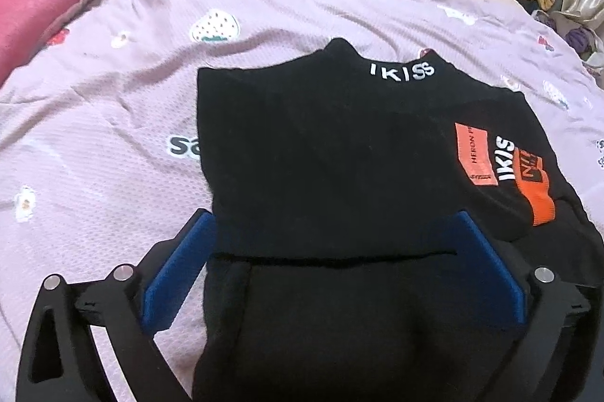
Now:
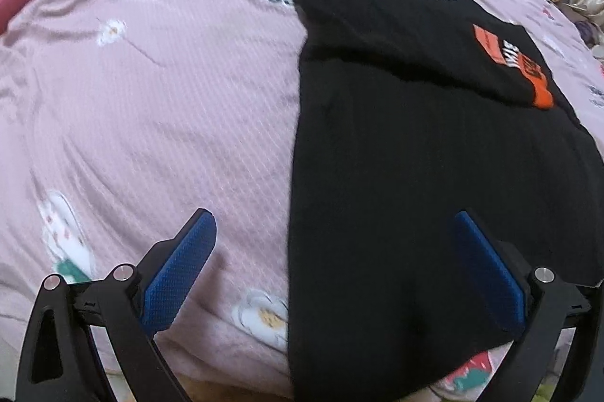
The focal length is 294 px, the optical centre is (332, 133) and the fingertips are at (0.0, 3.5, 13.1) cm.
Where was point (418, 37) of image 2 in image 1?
[366, 194]
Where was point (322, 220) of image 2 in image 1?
out of view
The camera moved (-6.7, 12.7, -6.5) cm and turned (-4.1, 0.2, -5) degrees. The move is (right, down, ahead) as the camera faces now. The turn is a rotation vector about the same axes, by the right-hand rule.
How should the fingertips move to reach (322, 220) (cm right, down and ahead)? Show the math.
Match in image 1: out of view, so can't triangulate
Depth by eye ≈ 14.8 cm
Right of the camera = (x - centre x) × depth / focal length = (322 - 332) × 14.8 / 294 = -0.5 cm
Down from the camera = (y - centre y) × depth / focal length = (220 - 133) × 14.8 / 294 = 4.4 cm
Offset = (right, down, depth) - fingertips = (-0.5, 4.4, 14.8) - (0.0, 3.5, 13.1) = (-0.5, 0.9, 1.7) cm
Between the fingers? maybe
